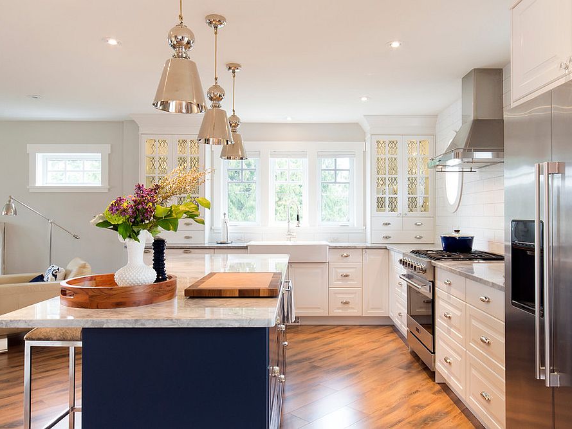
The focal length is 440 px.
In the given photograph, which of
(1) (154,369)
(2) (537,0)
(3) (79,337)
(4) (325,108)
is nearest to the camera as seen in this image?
(1) (154,369)

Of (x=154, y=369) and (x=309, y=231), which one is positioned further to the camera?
(x=309, y=231)

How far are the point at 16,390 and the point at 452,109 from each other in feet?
15.2

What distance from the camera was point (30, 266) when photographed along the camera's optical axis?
5794 millimetres

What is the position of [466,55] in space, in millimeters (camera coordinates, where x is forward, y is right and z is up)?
(3293, 1361, 1195)

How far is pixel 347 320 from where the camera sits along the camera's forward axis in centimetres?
525

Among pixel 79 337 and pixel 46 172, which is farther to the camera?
pixel 46 172

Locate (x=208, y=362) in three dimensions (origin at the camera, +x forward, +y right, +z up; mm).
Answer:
(1567, -271, -520)

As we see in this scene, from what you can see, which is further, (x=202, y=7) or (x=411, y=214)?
(x=411, y=214)

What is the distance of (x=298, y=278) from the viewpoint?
16.8 feet

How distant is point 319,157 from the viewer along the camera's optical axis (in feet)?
19.1

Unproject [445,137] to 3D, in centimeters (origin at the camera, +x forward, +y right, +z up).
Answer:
(492, 179, 86)

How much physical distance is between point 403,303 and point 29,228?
4739 millimetres

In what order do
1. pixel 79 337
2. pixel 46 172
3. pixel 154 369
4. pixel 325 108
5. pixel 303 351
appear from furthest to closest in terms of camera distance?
1. pixel 46 172
2. pixel 325 108
3. pixel 303 351
4. pixel 79 337
5. pixel 154 369

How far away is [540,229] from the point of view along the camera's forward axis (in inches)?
66.1

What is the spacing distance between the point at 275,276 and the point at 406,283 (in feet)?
7.27

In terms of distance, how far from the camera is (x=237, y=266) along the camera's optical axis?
2.94 meters

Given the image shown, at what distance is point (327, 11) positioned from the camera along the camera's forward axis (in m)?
2.62

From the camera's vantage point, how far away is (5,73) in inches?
152

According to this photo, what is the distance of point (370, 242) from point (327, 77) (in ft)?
7.52

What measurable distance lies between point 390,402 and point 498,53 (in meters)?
2.66

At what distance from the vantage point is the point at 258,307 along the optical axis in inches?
66.9

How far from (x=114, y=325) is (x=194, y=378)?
332 mm
